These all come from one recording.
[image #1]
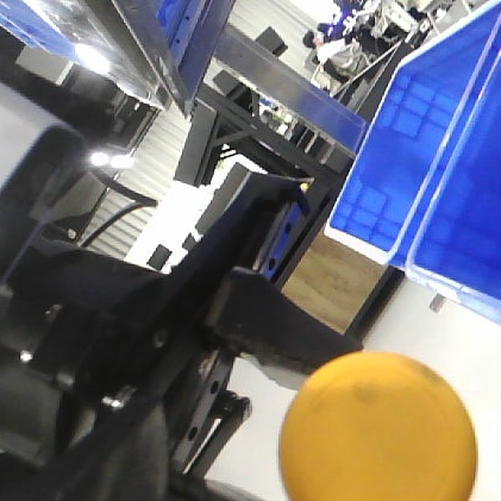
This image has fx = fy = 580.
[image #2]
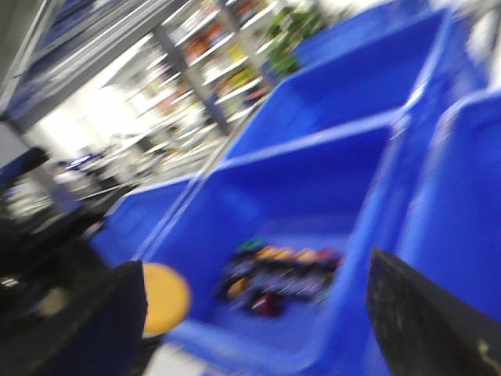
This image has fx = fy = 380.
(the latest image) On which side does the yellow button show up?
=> Left.
